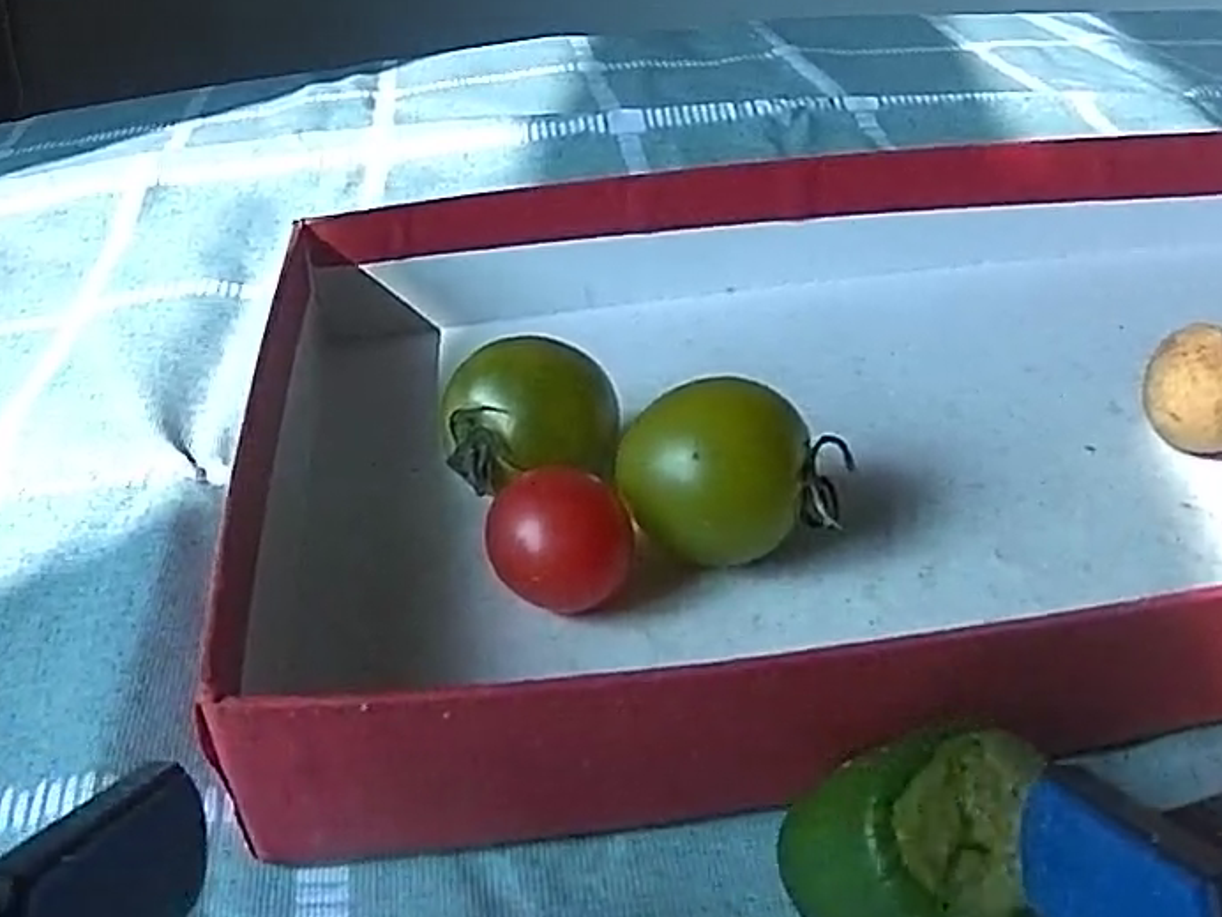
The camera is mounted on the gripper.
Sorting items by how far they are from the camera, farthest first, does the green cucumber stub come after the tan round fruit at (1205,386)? yes
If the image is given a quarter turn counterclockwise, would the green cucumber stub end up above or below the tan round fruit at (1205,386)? below
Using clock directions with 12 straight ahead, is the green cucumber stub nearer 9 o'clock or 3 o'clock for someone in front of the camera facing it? 9 o'clock
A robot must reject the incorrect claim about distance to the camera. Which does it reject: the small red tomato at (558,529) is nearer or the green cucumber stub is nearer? the small red tomato is nearer
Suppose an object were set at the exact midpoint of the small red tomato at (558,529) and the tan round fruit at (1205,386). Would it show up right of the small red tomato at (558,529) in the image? yes
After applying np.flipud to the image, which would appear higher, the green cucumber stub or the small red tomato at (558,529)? the green cucumber stub
